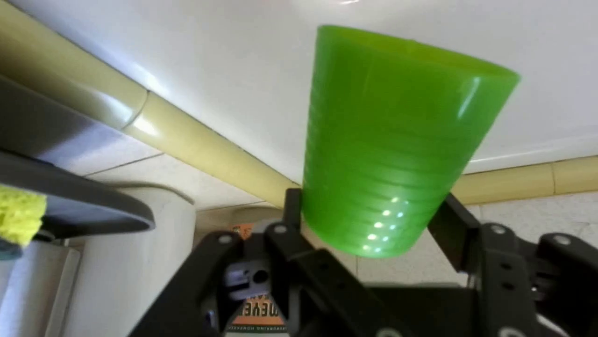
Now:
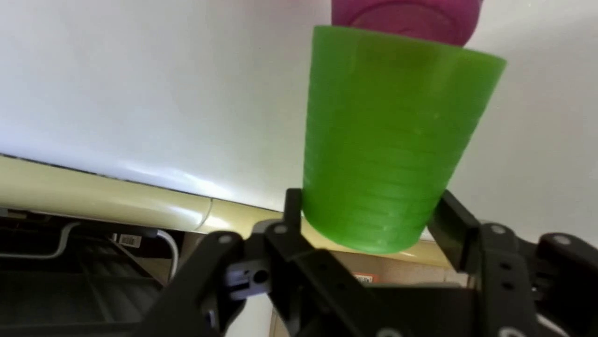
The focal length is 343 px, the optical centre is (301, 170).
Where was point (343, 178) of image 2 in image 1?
moved
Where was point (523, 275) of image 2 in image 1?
on the gripper
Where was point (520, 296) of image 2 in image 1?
on the gripper
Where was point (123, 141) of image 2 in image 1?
out of view
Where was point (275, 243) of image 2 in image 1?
on the gripper
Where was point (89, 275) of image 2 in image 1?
out of view
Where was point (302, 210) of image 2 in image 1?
on the gripper
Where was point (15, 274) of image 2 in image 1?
out of view
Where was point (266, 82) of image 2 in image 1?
out of view
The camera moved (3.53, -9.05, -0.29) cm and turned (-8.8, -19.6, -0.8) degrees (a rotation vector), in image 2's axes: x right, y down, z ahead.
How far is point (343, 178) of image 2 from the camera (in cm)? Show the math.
In image 1: it moved, so can't triangulate
Depth ≈ 11.3 cm
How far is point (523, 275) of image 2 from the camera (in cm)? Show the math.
In image 1: it moves with the camera, so can't triangulate
Depth ≈ 9.1 cm
